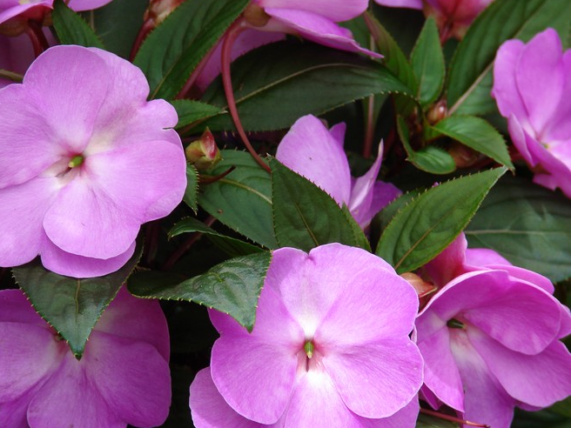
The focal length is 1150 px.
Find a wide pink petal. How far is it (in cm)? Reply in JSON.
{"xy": [480, 395], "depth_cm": 30.1}
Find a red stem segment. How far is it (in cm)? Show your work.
Pixel: (230, 87)
Opposite edges: (226, 31), (263, 169)
Size in the image = √((263 - 226)² + (169 - 31)²) = 143 px
Actual size ≈ 3.9 cm
Distance = focal length × actual size / size in the image = 1150 × 3.9 / 143 = 31.4 cm
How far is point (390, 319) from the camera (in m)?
0.264
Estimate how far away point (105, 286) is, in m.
0.265
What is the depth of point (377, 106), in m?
0.366
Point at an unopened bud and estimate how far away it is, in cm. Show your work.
Pixel: (204, 151)
Opposite edges: (199, 169), (208, 129)
Size in the image = √((208 - 199)² + (169 - 129)²) = 41 px
Actual size ≈ 1.0 cm
Distance = focal length × actual size / size in the image = 1150 × 1.0 / 41 = 28.0 cm
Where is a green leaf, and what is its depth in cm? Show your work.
Pixel: (296, 84)
Opposite edges: (202, 98), (390, 72)
Size in the image = √((390 - 202)² + (98 - 72)²) = 190 px
Actual size ≈ 5.3 cm
Distance = focal length × actual size / size in the image = 1150 × 5.3 / 190 = 32.1 cm
